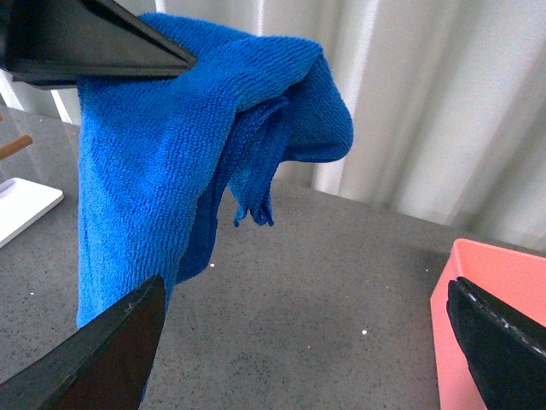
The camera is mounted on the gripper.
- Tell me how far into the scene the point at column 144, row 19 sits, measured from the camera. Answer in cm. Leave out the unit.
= 14.9
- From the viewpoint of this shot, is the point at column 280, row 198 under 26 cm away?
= Nope
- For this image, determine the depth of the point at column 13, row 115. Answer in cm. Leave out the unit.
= 79.4
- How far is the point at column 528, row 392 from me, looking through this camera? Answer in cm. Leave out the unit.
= 7.3
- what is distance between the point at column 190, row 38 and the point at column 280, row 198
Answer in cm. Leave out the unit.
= 48.1
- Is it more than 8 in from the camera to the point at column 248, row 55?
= Nope
